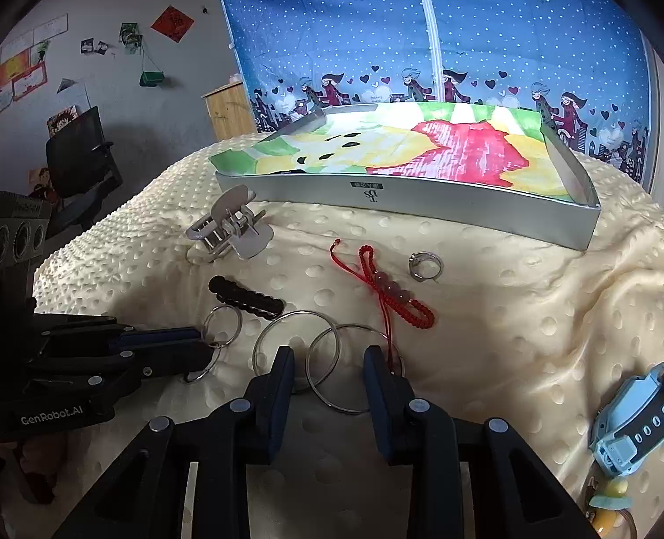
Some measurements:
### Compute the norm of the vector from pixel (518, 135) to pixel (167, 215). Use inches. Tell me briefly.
Pixel (167, 215) lies at a distance from pixel (518, 135) of about 17.6 in.

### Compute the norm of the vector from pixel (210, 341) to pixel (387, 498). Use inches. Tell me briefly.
Pixel (387, 498) lies at a distance from pixel (210, 341) of about 4.4 in.

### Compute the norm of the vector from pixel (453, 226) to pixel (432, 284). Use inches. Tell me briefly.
Pixel (432, 284) lies at a distance from pixel (453, 226) of about 2.0 in.

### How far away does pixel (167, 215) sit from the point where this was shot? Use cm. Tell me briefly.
In camera coordinates, pixel (167, 215) has a depth of 27.6 cm.

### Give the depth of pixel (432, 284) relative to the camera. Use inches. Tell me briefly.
The camera is separated from pixel (432, 284) by 5.9 in.

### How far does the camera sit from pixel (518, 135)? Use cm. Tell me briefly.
From the lens, pixel (518, 135) is about 25.6 cm away.

